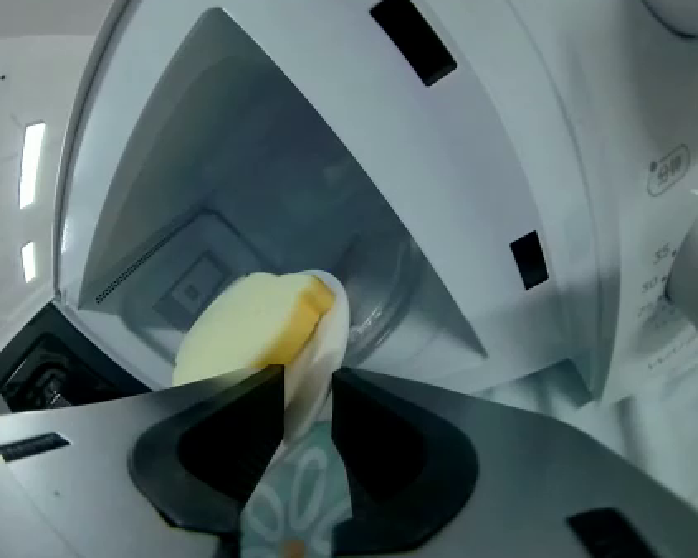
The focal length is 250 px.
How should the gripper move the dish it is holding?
Keep a firm grip and hold it level so the food doesn't slide off.
What's the distance to the open microwave at (270,148) from the camera position? Reply in plain English.
The camera sees the open microwave at (270,148) at a depth of 297 mm.
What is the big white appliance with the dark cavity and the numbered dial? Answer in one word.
Microwave
Point (290,355) is how far from the camera? Reply in plain English.
From the lens, point (290,355) is about 121 mm away.
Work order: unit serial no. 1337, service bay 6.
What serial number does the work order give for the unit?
Serial no. 1337
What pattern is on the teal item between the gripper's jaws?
It has a flower-like pattern with pale petal outlines.
